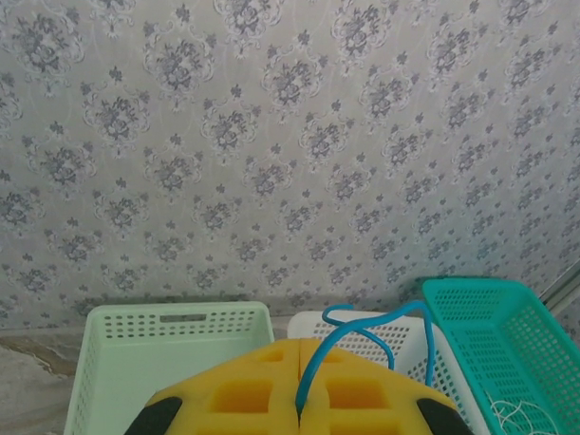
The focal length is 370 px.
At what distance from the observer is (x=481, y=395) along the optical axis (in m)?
0.532

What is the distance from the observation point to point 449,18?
0.391 m

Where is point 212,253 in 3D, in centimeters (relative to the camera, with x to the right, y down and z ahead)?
(-11.4, 5.2, 54.8)

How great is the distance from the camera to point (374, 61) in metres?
0.404

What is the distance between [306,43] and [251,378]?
369 millimetres

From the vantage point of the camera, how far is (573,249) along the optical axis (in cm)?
78.6

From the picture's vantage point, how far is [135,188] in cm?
44.5

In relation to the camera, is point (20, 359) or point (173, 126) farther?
point (20, 359)

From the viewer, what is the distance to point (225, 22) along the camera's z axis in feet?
1.138

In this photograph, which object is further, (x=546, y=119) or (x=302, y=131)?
(x=546, y=119)

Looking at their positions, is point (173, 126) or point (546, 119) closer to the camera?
point (173, 126)

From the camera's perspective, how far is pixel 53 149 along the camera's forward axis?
0.391 metres

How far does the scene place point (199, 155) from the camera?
435 mm

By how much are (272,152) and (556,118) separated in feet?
1.341

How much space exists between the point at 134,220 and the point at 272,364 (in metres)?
0.447

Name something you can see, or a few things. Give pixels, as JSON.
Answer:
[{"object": "blue cable", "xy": [312, 371]}]

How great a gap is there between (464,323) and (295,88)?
620mm

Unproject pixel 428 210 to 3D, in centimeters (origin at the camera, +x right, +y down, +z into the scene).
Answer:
(22.1, -1.1, 59.2)
